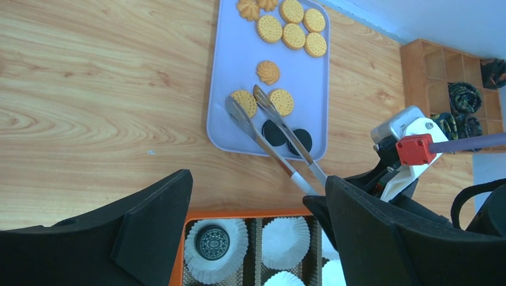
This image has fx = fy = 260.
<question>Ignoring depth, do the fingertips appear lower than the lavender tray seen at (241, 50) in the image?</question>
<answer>Yes.</answer>
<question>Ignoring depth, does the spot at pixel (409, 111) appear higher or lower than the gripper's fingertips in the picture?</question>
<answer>In the picture, the spot at pixel (409, 111) appears higher than the gripper's fingertips.</answer>
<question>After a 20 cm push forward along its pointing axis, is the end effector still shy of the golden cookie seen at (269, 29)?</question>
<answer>Yes.</answer>
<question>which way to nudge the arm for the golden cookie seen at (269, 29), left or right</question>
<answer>The golden cookie seen at (269, 29)? right.</answer>
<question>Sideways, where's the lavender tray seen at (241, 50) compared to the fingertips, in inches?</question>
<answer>My estimate is 1.3 in to the left.</answer>
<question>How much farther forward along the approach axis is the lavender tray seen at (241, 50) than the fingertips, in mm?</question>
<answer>I'd say 308 mm.</answer>
